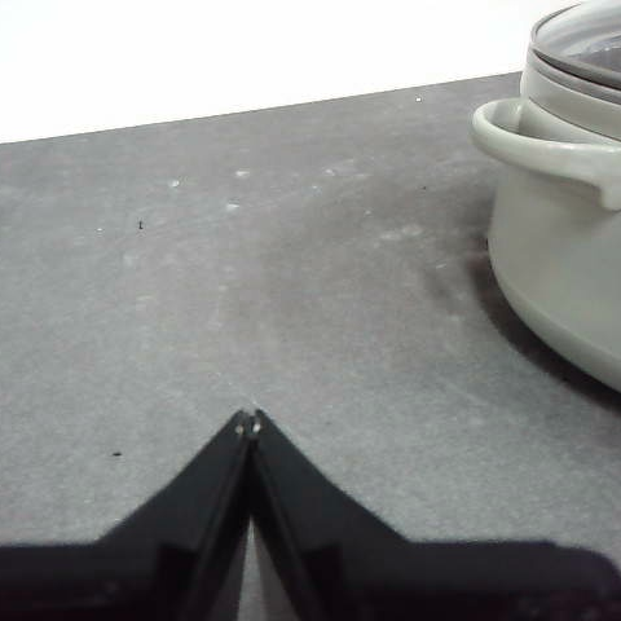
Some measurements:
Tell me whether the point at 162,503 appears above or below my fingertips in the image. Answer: The point at 162,503 appears below the fingertips in the image.
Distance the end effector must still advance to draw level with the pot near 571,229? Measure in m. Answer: Close to 0.124 meters.
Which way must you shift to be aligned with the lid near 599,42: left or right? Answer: The answer is right.
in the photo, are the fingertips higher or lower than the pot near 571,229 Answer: The fingertips are lower in the photo.
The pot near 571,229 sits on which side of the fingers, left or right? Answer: That's right.
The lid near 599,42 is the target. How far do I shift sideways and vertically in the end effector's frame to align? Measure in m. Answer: You'd move 0.186 meters to the right and 0.096 meters up.
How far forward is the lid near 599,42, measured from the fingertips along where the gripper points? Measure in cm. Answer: 22.7 centimeters along the approach axis.
